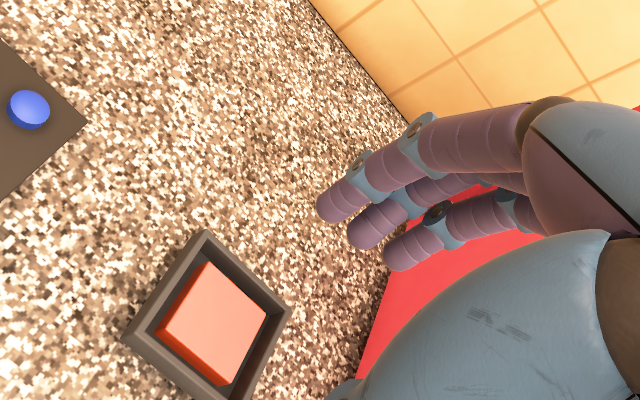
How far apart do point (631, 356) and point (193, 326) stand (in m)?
0.422

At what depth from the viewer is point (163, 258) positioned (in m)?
0.498

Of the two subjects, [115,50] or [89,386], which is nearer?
[89,386]

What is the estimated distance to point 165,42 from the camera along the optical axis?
1.912ft

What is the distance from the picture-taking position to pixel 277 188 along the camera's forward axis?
0.624 m

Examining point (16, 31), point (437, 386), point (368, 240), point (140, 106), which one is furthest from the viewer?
point (140, 106)

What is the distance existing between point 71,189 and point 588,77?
0.613m

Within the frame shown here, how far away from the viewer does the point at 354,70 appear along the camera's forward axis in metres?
0.810

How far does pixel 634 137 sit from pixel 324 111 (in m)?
0.641

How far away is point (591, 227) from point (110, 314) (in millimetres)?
419

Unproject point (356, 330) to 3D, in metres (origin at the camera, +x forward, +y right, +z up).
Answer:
(0.635, 0.040, -0.143)

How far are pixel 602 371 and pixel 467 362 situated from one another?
0.060 feet

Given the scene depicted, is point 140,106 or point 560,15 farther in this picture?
point 560,15

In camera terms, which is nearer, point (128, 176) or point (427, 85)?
point (128, 176)

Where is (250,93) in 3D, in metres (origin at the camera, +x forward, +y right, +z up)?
(0.645, -0.077, 0.118)

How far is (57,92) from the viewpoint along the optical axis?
46.5 cm

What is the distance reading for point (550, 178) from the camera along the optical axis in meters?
0.107

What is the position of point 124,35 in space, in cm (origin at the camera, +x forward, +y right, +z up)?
(55.0, -18.5, 15.6)

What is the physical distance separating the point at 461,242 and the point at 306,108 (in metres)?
0.509

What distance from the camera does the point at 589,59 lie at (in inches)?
28.02

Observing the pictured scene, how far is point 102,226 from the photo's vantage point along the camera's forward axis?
469 mm

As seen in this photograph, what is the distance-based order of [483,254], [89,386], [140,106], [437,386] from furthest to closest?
[483,254] → [140,106] → [89,386] → [437,386]

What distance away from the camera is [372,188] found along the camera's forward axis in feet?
0.678
